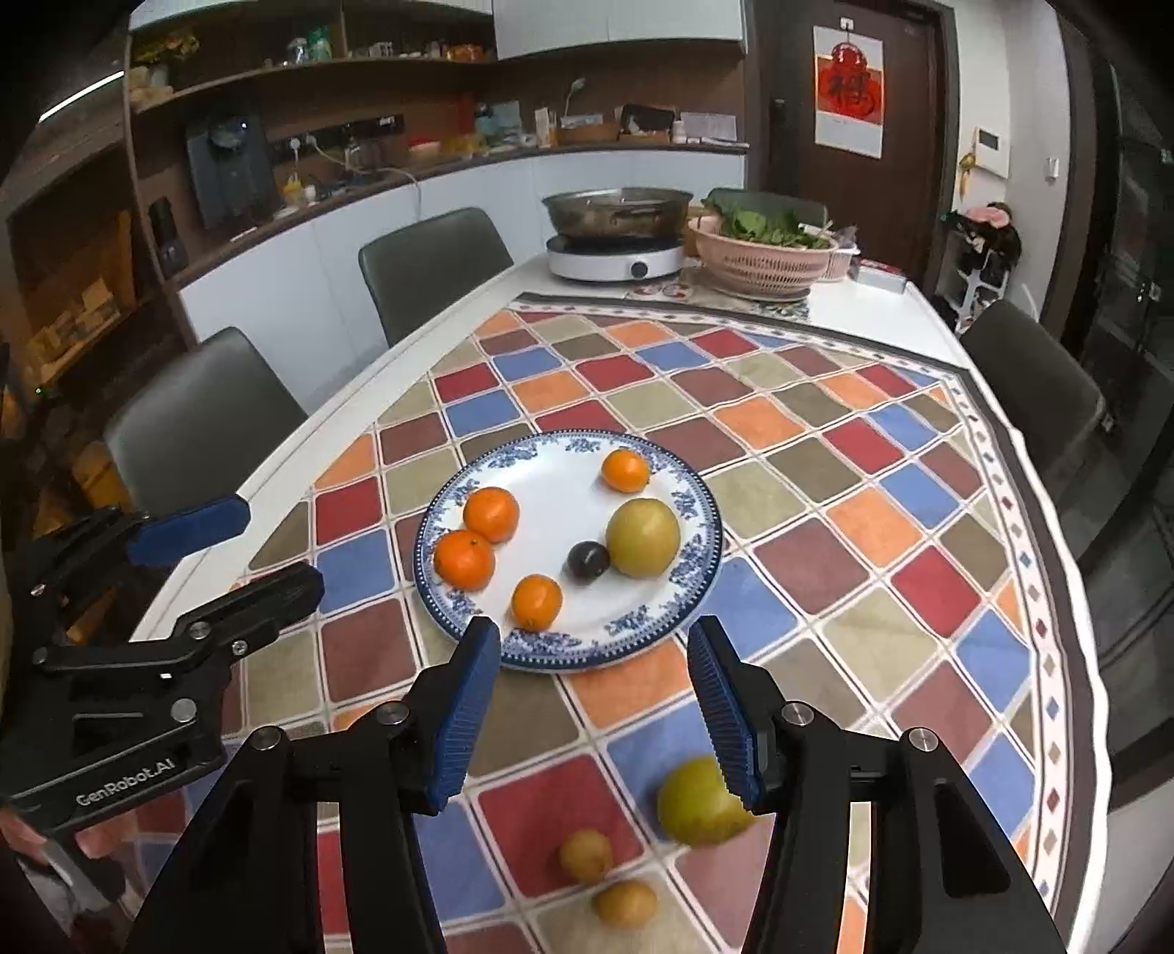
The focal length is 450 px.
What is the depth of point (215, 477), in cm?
60.4
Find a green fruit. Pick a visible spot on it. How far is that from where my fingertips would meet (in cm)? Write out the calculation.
Where the fingertips would meet: pixel (597, 630), depth ≈ 12.9 cm
Green fruit: pixel (642, 531), depth ≈ 26.8 cm
Forward = object depth - fingertip depth = 26.8 - 12.9 = 13.9 cm
Right of the fingertips ≈ 2.8 cm
Down from the fingertips ≈ -2.1 cm
Distance = √(forward² + right² + down²) = √(13.9² + 2.8² + (-2.1)²) = 14.3 cm
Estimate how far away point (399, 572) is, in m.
0.31
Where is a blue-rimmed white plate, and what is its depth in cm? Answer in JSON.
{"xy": [609, 617], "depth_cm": 26.8}
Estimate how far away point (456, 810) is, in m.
0.19
